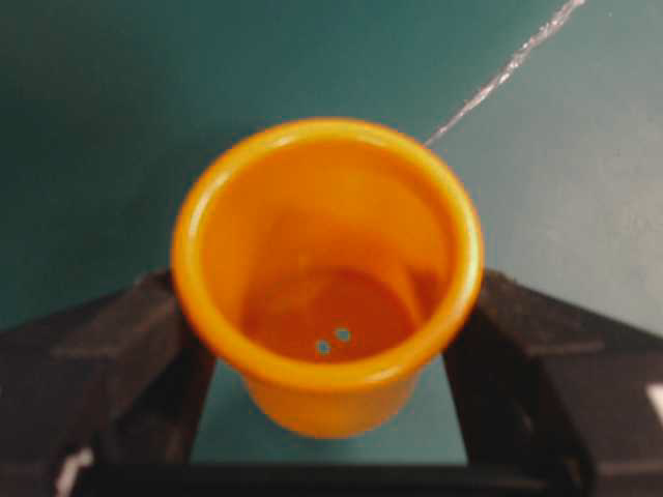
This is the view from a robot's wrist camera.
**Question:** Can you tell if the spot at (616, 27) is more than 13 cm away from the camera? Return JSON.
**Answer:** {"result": true}

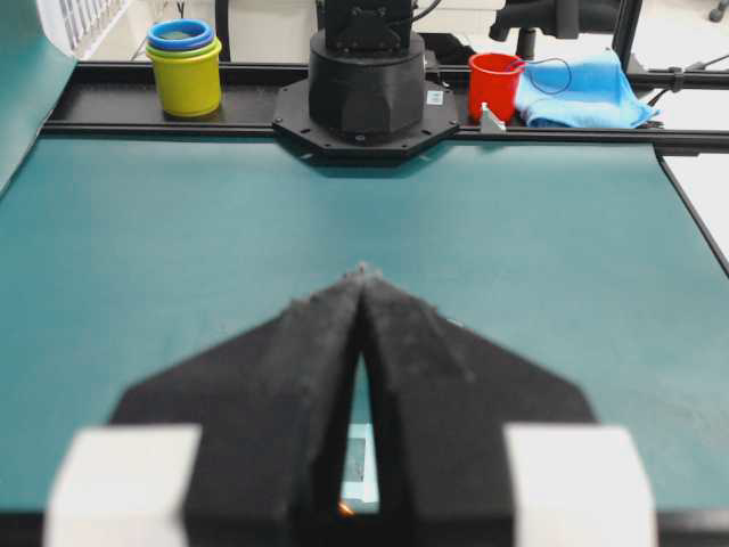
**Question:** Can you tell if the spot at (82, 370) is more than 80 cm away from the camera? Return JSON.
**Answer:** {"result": false}

